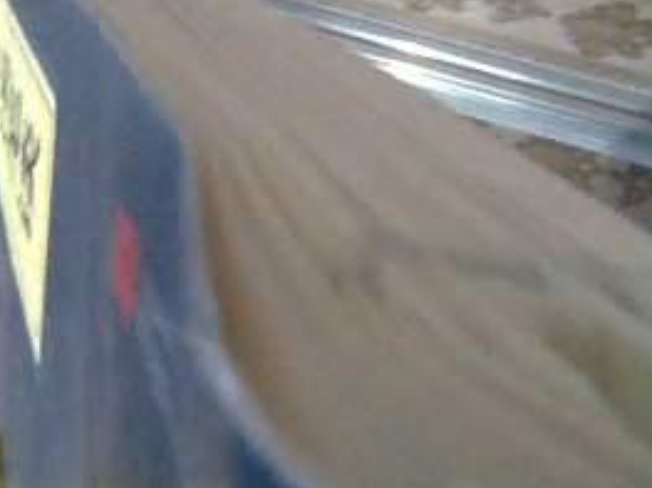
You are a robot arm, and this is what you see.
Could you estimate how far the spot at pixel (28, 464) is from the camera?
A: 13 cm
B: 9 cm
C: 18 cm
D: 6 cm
A: 13 cm
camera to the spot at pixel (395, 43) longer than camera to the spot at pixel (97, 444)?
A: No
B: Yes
B: Yes
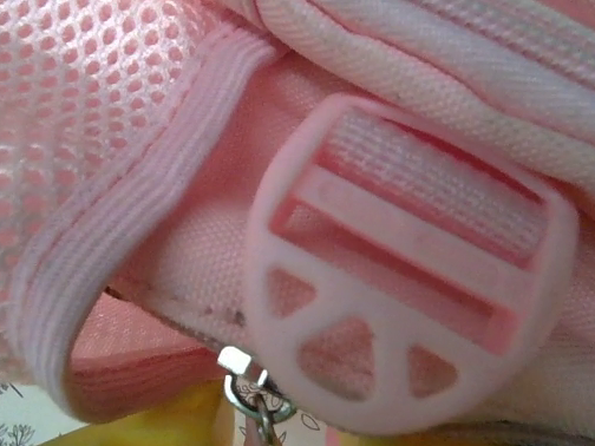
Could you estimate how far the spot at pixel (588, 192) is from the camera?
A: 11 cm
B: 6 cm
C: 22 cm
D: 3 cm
B: 6 cm
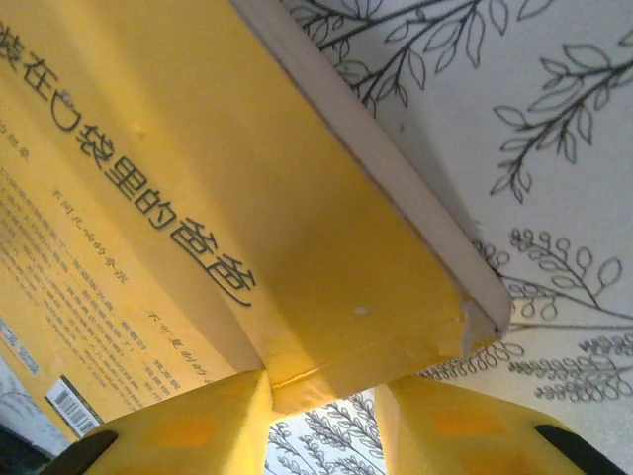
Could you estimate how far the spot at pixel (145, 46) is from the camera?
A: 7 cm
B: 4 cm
A: 7 cm
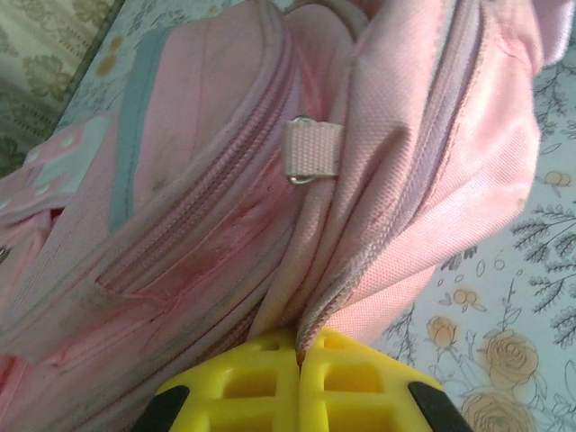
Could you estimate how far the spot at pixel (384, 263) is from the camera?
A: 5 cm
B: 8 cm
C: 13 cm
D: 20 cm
B: 8 cm
